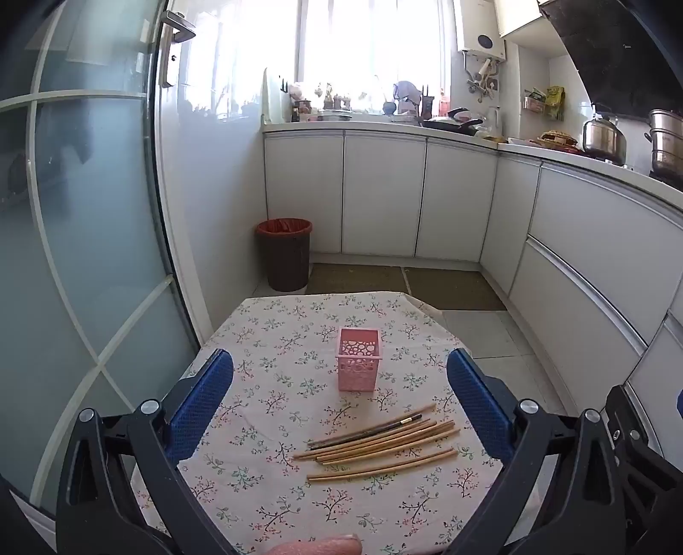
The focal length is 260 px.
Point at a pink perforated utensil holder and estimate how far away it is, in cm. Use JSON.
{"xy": [359, 346], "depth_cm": 47.8}
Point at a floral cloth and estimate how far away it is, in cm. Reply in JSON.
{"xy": [283, 399], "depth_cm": 44.3}
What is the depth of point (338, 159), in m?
1.18
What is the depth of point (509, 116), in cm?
124.4
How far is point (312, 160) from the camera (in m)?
1.19
